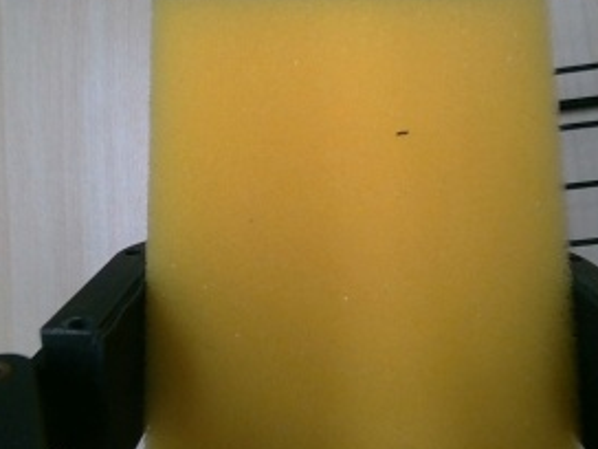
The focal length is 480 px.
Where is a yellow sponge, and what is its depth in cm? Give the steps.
Pixel: (359, 333)
Edges: (148, 239), (563, 239)
Apparent size = 563 - 148 = 415 px
Real size ≈ 6.1 cm
Distance = focal length * real size / apparent size = 480 * 6.1 / 415 = 7.1 cm
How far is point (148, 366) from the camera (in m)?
0.069
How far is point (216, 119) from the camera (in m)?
0.070
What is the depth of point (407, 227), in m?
0.067
